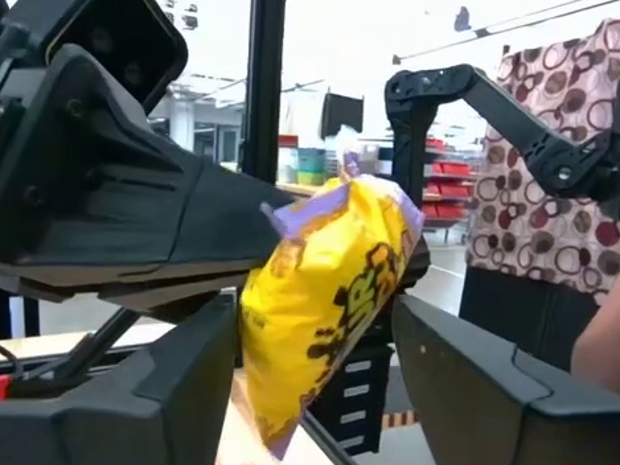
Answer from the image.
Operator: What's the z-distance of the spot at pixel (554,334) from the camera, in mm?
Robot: 1877 mm
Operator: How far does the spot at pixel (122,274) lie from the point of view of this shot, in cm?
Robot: 10.3 cm
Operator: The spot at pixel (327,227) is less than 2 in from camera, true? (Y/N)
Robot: N
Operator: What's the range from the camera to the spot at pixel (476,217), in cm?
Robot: 237.5 cm
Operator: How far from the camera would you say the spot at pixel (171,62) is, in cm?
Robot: 17.2 cm
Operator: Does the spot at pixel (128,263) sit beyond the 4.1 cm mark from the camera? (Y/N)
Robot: Y
